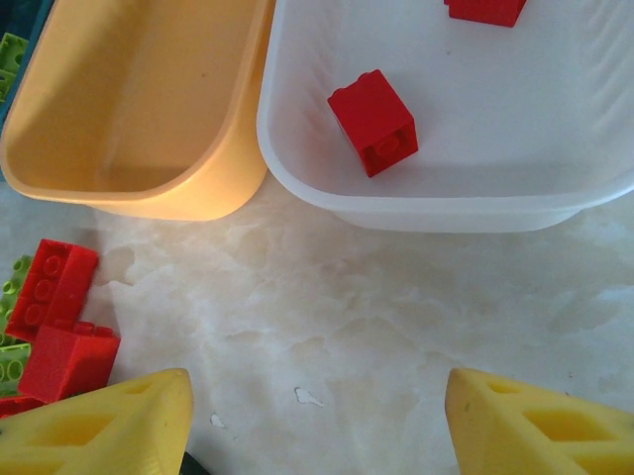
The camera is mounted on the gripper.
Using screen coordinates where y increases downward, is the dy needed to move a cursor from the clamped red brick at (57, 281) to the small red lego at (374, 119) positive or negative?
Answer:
negative
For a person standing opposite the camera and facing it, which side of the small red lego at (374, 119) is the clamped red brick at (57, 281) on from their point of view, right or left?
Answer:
right
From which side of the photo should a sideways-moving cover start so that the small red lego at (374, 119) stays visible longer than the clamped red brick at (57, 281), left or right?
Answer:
left
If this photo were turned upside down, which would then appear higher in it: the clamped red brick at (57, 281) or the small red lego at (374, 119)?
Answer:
the clamped red brick
